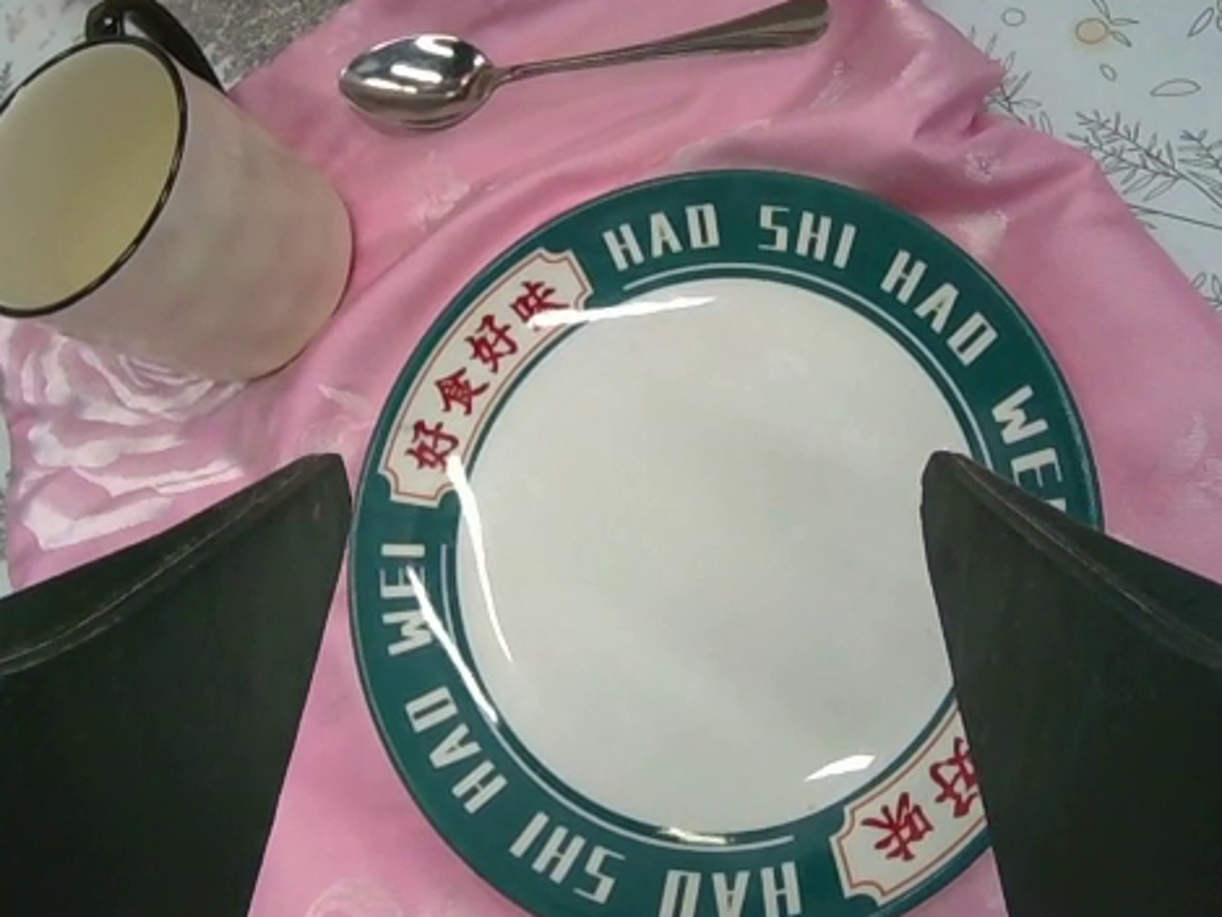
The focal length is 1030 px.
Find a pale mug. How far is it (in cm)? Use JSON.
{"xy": [134, 217], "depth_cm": 29.6}
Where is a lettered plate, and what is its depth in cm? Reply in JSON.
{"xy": [650, 636], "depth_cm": 27.2}
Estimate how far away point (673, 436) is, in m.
0.29
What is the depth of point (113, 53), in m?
0.30
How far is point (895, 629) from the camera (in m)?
0.25
